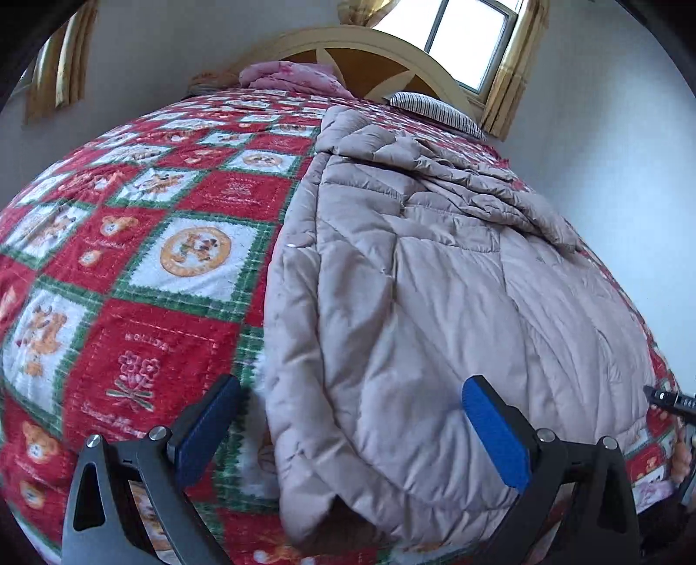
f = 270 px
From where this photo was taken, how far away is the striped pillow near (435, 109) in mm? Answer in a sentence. In camera coordinates, the striped pillow near (435, 109) has a depth of 1165 mm.
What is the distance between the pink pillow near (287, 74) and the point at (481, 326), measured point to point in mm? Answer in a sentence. Measured point to point, the pink pillow near (287, 74) and the point at (481, 326) are 1416 mm apart.
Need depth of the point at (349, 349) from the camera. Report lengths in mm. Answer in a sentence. The distance between the lens and the point at (349, 349) is 107 mm.
